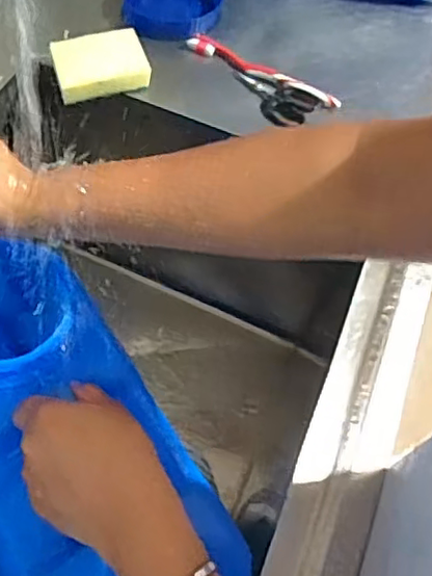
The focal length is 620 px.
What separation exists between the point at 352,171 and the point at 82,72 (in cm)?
39.7

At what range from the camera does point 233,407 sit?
0.887 m

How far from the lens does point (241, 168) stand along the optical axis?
388 mm

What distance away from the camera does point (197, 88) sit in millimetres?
703

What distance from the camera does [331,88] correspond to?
2.409 ft

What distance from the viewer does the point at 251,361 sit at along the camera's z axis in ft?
2.995

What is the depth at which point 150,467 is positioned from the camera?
14.50 inches

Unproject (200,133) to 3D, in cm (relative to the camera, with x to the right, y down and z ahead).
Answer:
(-1.9, -17.2, 68.5)

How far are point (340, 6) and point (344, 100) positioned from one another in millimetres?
177

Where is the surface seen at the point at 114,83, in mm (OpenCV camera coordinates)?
(-112, -226, 660)

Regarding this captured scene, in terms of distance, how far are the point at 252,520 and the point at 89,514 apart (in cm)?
46.6

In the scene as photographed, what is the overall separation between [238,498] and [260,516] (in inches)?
1.67

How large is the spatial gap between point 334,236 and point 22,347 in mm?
297

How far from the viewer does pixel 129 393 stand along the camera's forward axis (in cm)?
49.7

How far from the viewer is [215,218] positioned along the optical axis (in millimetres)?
398

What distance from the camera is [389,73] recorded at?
2.512 ft

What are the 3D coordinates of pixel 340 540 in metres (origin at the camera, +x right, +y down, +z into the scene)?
(0.082, 0.174, 0.470)
